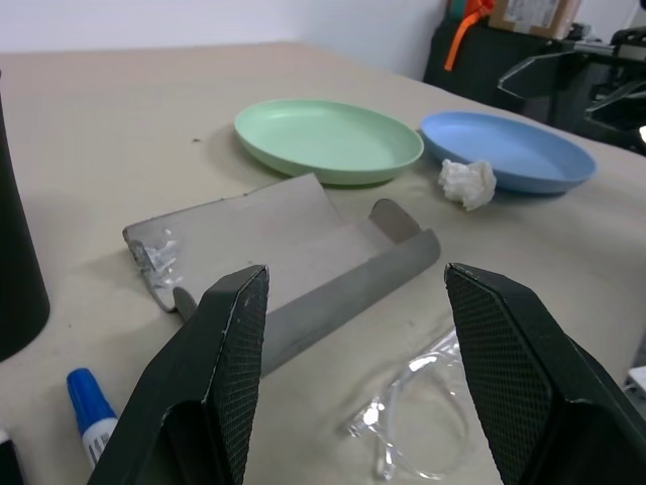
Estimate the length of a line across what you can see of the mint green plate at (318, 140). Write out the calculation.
Real size ~ 17.9 cm
Edges: (236, 129), (420, 155)
Apparent size = sqrt((420 - 236)**2 + (155 - 129)**2) = 186 px
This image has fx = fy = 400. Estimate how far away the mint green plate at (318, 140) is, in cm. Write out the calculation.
Distance = focal length * real size / apparent size = 400 * 17.9 / 186 = 38.5 cm
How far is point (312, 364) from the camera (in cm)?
19.9
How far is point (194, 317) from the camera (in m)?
0.07
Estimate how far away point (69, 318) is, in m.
0.20
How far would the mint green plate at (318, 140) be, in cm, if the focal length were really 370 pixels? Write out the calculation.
Distance = focal length * real size / apparent size = 370 * 17.9 / 186 = 35.6 cm
